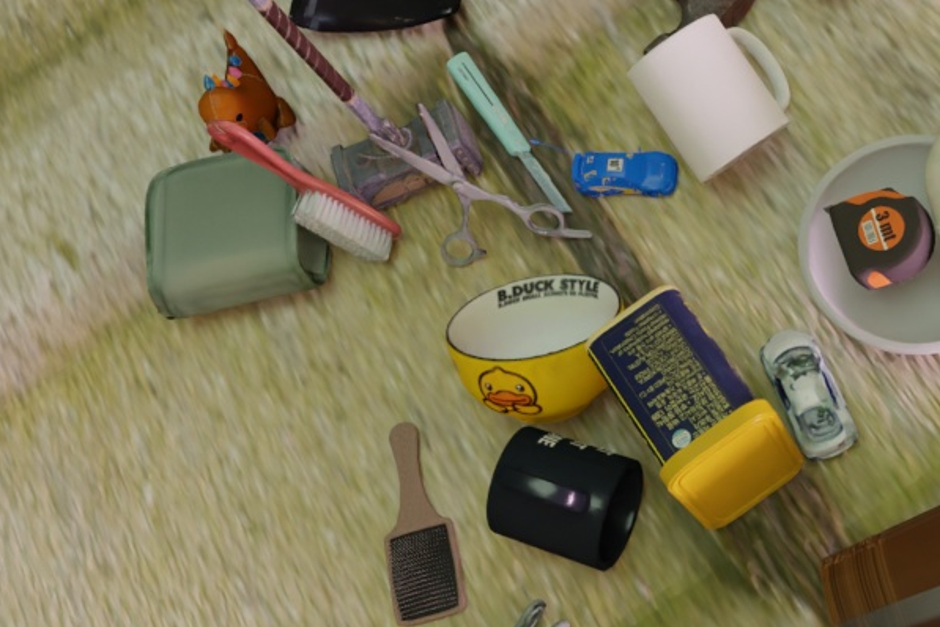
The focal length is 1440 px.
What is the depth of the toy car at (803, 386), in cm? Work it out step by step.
Edges: (781, 330), (837, 456)
Real span across the view ≈ 8.9 cm
Span in pixels = √((837 - 781)² + (456 - 330)²) = 138 px
Distance from the camera = focal length · real span / span in pixels = 1440 · 8.9 / 138 = 92.9 cm
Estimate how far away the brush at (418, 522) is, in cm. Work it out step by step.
Edges: (400, 422), (432, 621)
Real span across the view ≈ 13.4 cm
Span in pixels = √((432 - 400)² + (621 - 422)²) = 202 px
Distance from the camera = focal length · real span / span in pixels = 1440 · 13.4 / 202 = 95.5 cm
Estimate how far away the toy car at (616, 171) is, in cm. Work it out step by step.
Edges: (570, 174), (679, 174)
Real span across the view ≈ 7.6 cm
Span in pixels = 679 - 570 = 109 px
Distance from the camera = focal length · real span / span in pixels = 1440 · 7.6 / 109 = 100.4 cm
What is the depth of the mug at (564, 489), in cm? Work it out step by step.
Edges: (492, 474), (636, 522)
Real span across the view ≈ 9.4 cm
Span in pixels = √((636 - 492)² + (522 - 474)²) = 152 px
Distance from the camera = focal length · real span / span in pixels = 1440 · 9.4 / 152 = 89.1 cm
